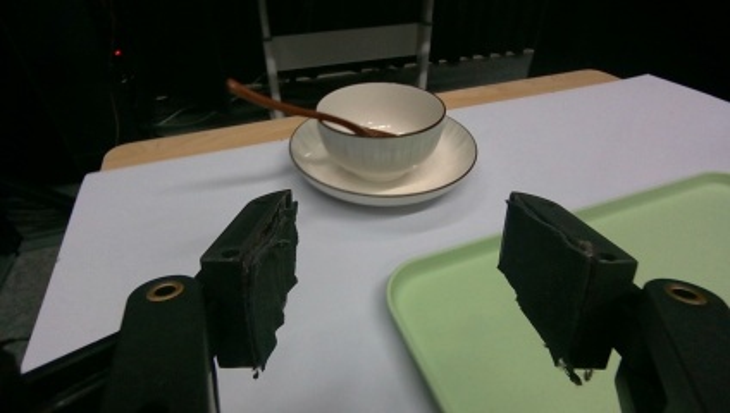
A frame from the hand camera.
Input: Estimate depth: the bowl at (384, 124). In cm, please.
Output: 38
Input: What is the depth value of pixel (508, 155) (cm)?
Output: 41
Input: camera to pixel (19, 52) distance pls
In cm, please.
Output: 106
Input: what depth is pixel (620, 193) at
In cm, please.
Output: 36
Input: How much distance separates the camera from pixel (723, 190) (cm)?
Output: 36
